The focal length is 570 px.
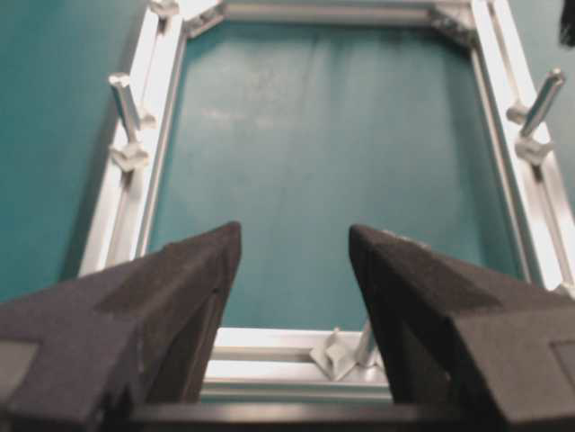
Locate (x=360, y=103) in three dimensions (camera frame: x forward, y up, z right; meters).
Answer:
(0.452, 0.086, 0.066)

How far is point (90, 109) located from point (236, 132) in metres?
0.117

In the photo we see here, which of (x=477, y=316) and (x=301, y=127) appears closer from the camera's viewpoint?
(x=477, y=316)

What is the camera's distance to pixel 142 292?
0.289 feet

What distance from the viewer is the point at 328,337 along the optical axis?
0.311m

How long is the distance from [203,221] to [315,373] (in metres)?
0.135

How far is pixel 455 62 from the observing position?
482mm

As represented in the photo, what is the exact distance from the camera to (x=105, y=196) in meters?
0.365

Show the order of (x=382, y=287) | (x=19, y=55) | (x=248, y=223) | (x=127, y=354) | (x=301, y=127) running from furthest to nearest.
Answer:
(x=19, y=55) → (x=301, y=127) → (x=248, y=223) → (x=382, y=287) → (x=127, y=354)

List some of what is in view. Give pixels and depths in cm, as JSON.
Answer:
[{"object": "pins", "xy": [122, 100], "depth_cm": 35.3}]

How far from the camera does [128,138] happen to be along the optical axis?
383 mm

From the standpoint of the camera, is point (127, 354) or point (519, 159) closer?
point (127, 354)

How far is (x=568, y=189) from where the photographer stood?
1.337 feet

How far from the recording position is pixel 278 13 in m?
0.507

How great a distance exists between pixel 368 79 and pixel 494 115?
0.103 m

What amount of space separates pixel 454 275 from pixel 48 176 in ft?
1.203

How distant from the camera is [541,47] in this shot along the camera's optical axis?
49.4 centimetres

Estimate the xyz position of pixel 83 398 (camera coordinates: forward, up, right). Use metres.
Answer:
(0.063, -0.020, -0.021)
